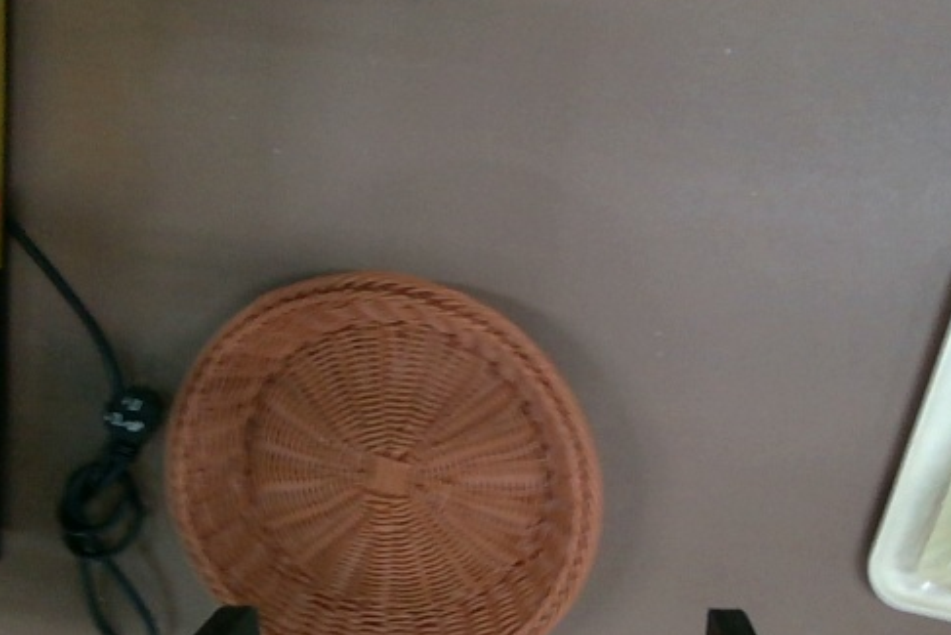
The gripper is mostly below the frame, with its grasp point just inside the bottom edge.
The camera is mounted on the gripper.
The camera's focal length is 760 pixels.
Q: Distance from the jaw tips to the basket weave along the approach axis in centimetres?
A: 36.2 cm
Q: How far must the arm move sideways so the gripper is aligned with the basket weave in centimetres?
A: Left: 9.8 cm
